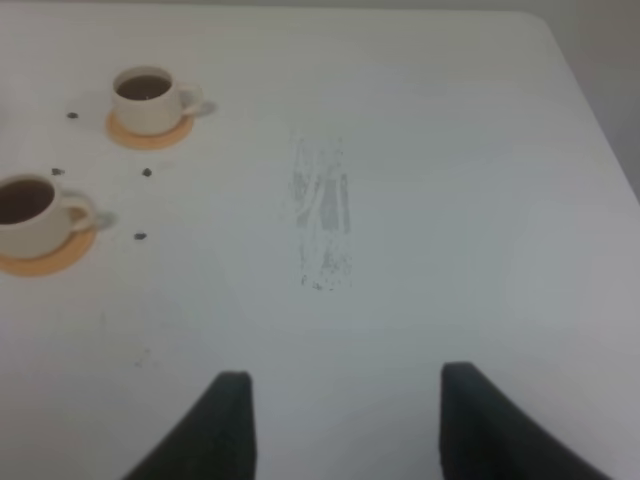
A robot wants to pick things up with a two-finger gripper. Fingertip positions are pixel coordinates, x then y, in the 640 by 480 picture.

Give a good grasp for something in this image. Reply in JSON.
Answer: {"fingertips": [[104, 108], [205, 110]]}

